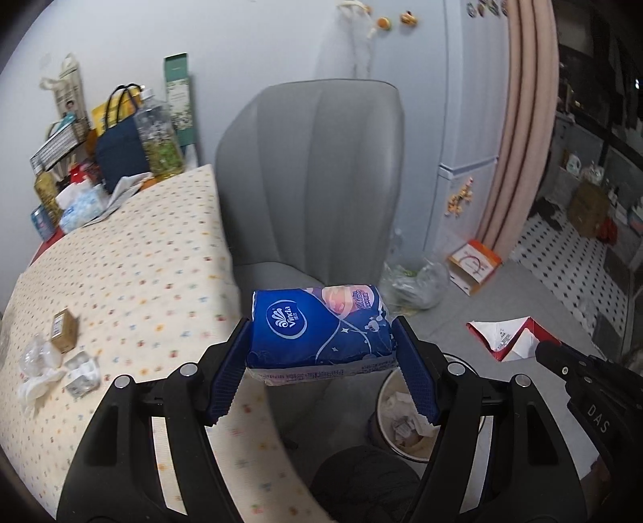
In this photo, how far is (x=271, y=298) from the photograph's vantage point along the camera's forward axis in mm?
127

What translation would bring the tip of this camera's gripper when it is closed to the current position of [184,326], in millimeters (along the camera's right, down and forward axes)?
(-123, 27, 62)

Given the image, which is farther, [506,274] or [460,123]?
[506,274]

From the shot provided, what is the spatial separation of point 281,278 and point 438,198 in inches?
25.26

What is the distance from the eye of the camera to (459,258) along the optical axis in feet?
3.502

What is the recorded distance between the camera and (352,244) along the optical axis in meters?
0.431

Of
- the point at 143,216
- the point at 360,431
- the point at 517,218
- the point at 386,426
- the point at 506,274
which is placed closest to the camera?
the point at 143,216

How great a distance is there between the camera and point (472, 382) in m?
0.064

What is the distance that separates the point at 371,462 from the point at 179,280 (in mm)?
349

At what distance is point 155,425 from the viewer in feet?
0.403

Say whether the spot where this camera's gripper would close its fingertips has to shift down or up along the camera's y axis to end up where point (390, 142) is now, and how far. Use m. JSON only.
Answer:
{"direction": "up", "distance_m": 0.203}

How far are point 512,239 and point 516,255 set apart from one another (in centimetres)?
32.3

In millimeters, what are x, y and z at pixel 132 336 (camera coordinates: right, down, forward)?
(-187, 78, 183)

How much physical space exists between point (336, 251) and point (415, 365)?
422 mm

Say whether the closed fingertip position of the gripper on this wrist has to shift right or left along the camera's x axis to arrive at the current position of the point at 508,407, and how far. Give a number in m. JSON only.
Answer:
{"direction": "right", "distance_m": 0.062}

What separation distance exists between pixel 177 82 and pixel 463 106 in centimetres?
94.5

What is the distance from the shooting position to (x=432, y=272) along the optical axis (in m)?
0.842

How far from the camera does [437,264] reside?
83.0 centimetres

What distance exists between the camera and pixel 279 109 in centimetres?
48.5

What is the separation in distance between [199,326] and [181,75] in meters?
0.856

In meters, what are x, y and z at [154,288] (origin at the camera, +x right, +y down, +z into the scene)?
(-0.184, 0.034, 0.228)

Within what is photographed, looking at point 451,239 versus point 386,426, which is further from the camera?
point 451,239

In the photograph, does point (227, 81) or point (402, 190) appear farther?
point (402, 190)

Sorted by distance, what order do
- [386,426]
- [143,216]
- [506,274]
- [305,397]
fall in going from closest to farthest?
[143,216] → [305,397] → [386,426] → [506,274]

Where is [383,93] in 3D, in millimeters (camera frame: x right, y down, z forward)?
(103, -272, 336)

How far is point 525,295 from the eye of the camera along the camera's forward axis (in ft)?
3.186

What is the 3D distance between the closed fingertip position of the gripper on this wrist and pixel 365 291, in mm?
30
